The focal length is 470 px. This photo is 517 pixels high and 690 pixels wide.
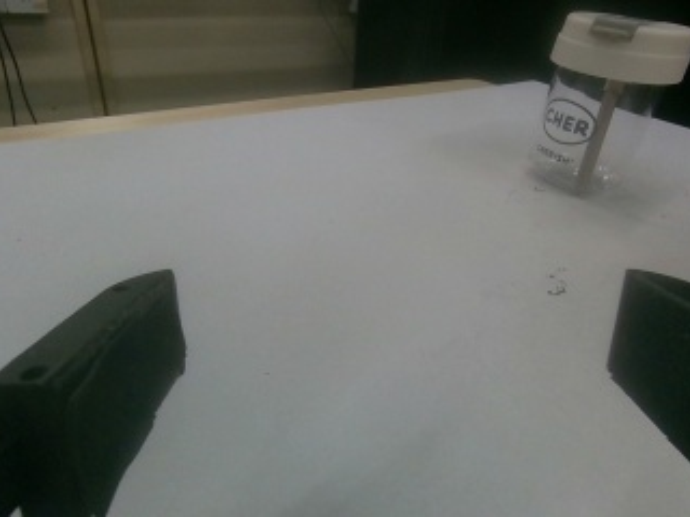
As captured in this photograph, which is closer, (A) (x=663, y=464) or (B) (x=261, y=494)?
(B) (x=261, y=494)

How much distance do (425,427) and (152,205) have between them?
19.7 cm

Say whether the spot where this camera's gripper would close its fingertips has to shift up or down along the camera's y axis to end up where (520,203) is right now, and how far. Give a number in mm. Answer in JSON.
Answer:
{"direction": "up", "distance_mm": 45}

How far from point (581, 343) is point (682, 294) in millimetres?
144

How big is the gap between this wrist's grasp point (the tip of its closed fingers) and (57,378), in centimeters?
7.2

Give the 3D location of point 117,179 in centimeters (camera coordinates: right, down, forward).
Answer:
(-14.2, -4.9, 29.1)

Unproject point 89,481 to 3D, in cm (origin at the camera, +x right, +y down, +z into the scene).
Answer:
(-3.4, 3.0, 6.1)

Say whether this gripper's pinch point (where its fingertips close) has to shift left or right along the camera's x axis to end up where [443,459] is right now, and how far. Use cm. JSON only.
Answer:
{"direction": "right", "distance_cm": 2.2}

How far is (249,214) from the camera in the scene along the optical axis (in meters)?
0.274

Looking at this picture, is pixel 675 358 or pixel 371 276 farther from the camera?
pixel 371 276

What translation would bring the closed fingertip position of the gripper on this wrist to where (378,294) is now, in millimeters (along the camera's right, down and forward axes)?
(5, 11, 113)

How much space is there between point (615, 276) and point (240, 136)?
0.280 metres

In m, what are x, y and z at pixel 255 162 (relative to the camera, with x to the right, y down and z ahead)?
(-0.064, -0.069, 0.333)

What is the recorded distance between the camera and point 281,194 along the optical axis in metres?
0.297

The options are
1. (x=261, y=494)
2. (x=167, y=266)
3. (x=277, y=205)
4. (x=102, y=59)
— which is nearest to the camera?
(x=261, y=494)

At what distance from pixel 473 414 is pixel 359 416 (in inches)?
1.69

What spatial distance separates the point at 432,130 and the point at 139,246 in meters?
0.298

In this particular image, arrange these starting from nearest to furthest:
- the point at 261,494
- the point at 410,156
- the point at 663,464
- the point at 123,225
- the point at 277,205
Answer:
the point at 261,494
the point at 663,464
the point at 123,225
the point at 277,205
the point at 410,156

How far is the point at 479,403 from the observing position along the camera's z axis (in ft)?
0.579

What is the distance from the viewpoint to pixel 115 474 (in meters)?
0.068

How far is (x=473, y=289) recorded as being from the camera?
0.236 meters

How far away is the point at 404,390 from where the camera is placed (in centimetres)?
17.8

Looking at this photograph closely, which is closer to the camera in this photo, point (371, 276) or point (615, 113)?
point (371, 276)

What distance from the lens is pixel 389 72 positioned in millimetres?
1538

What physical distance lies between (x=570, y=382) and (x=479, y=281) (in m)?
0.069

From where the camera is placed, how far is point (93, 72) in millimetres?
1262

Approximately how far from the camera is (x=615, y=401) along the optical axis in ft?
0.604
